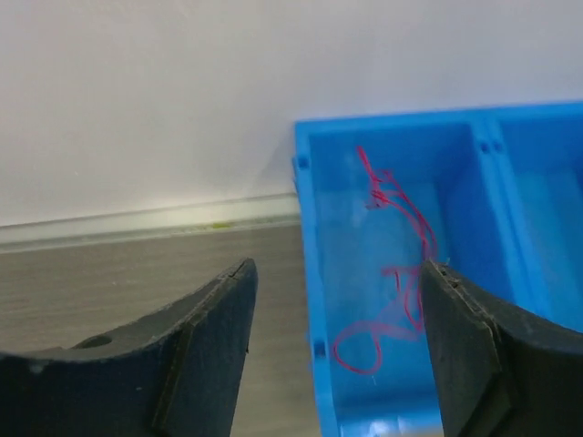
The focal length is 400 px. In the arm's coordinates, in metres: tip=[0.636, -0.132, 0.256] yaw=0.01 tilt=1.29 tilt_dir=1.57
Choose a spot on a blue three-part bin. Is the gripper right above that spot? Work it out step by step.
Blue three-part bin: at (572, 196)
Going straight down, the gripper lands at: (337, 339)
Gap right in the image ≈ 0.241 m
Gap up in the image ≈ 0.141 m
Image right, in the arm's axes = (cos(yaw), sin(yaw)) = (cos(0.01), sin(0.01)) = (1.000, 0.010)
Image up, in the arm's axes = (-sin(yaw), cos(yaw)) = (-0.010, 1.000)
Move = gap right · image right + gap up · image up = 0.241 · (1.000, 0.010) + 0.141 · (-0.010, 1.000) = (0.240, 0.143) m
New position = tip + move = (0.636, -0.132) + (0.240, 0.143) = (0.876, 0.011) m
Length of the move = √(0.240² + 0.143²) = 0.279 m
Lined up (within 0.02 m)? 0.279 ≥ 0.02, so no
